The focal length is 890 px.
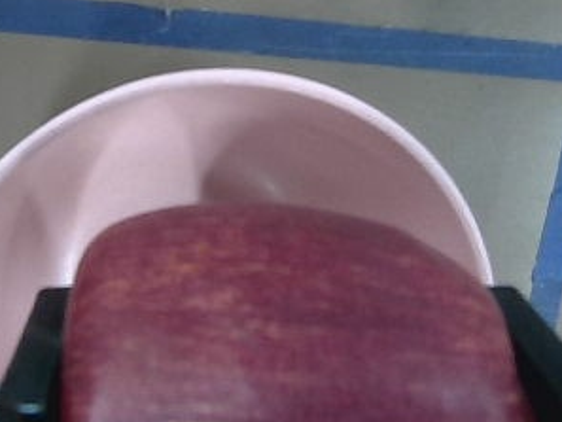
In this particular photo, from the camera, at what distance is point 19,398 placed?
0.384ft

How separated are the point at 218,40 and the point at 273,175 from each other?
3.6cm

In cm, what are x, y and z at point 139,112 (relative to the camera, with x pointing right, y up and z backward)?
(-3.3, 2.3, -20.6)

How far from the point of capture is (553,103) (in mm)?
245

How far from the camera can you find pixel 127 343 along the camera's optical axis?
122mm

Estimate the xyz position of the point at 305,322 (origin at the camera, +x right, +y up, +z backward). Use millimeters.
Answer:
(3, -15, -123)

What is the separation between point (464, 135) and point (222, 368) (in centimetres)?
14.1

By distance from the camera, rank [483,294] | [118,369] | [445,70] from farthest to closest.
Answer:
1. [445,70]
2. [483,294]
3. [118,369]

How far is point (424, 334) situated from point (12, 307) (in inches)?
4.68

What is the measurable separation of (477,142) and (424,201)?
5.0 cm

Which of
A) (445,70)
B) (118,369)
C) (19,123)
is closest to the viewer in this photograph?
(118,369)

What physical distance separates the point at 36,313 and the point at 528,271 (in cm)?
16.0

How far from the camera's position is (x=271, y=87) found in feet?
0.657

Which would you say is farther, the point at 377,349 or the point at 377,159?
the point at 377,159

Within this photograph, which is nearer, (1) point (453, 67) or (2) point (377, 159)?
(2) point (377, 159)

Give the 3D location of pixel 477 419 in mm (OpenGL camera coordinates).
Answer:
(26, -27, -123)

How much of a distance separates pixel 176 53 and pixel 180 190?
0.034 meters

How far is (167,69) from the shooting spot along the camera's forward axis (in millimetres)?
215

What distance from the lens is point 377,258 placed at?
135 mm

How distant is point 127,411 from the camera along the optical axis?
4.54 inches

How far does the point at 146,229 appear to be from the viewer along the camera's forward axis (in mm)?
142

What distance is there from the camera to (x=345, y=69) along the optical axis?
226 millimetres

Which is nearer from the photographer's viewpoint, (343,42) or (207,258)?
(207,258)
